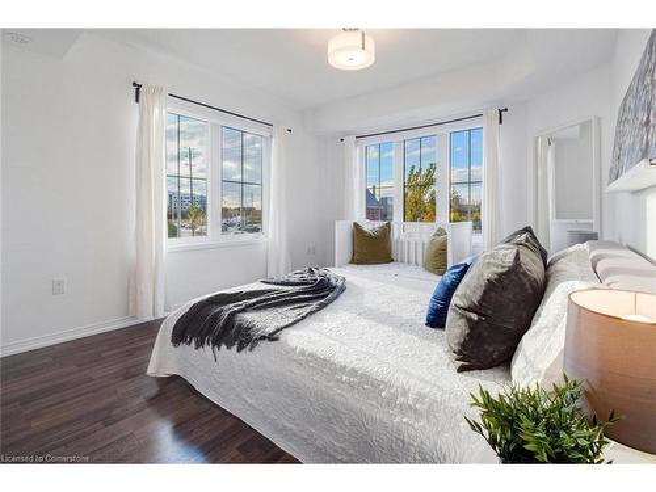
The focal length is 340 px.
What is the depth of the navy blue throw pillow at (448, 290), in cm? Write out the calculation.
Edges: (469, 258), (436, 328)
Real span ≈ 37.3 cm
Apparent span = √((469 - 436)² + (328 - 258)²) = 77 px
Distance from the camera = focal length × real span / apparent span = 340 × 37.3 / 77 = 164.7 cm
